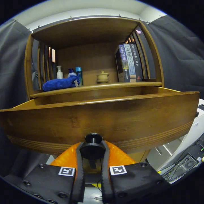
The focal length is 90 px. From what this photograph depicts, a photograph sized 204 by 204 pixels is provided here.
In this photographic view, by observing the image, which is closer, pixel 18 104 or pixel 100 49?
pixel 100 49

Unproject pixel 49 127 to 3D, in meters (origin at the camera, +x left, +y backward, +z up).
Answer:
(0.091, -0.136, -0.049)

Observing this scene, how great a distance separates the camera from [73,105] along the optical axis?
12.8 centimetres

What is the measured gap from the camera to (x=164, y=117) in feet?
0.473

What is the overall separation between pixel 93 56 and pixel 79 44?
6.65 inches

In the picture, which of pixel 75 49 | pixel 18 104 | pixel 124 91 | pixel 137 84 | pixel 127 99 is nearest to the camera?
pixel 127 99

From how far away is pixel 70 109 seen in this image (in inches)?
5.08

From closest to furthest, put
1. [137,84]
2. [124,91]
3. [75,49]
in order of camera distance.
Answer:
[137,84]
[124,91]
[75,49]

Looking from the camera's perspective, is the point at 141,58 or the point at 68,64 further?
the point at 68,64

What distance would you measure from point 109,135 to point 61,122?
0.083 m

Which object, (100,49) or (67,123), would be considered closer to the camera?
(67,123)

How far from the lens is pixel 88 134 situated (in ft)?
0.460

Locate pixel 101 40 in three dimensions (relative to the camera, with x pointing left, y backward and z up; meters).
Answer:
(-0.012, -0.549, 0.528)

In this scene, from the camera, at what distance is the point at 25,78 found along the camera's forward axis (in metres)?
0.286

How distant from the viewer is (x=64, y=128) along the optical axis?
0.138 meters

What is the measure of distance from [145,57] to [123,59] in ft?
0.419

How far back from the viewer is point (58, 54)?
0.593 metres

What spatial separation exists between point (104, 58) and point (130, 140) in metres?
0.655

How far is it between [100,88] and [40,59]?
15.54 inches

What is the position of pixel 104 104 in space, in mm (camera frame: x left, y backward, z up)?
(-4, -130, -4)

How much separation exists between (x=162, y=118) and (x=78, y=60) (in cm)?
67.8

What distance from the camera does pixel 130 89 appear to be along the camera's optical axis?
1.400ft

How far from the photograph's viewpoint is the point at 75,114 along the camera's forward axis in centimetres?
13.2
